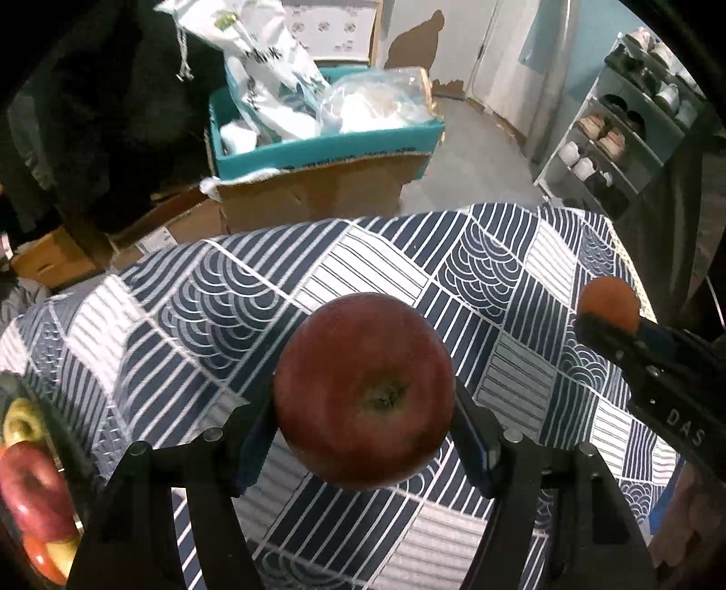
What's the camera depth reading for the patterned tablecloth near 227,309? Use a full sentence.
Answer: The photo places the patterned tablecloth near 227,309 at a depth of 17.1 centimeters.
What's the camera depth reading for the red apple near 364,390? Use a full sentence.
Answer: The photo places the red apple near 364,390 at a depth of 7.3 centimeters.
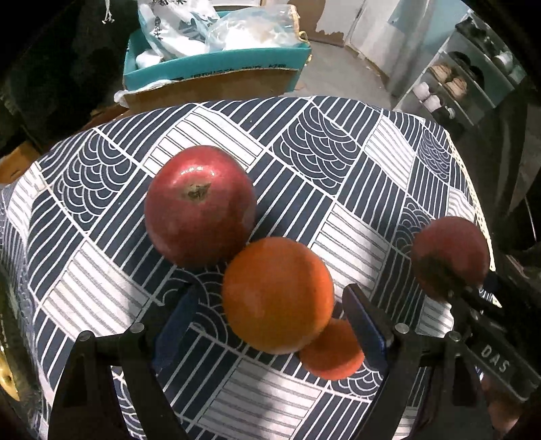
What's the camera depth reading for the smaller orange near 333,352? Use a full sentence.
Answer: The photo places the smaller orange near 333,352 at a depth of 10.4 centimeters.
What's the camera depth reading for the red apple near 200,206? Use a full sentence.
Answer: The photo places the red apple near 200,206 at a depth of 9.2 centimeters.
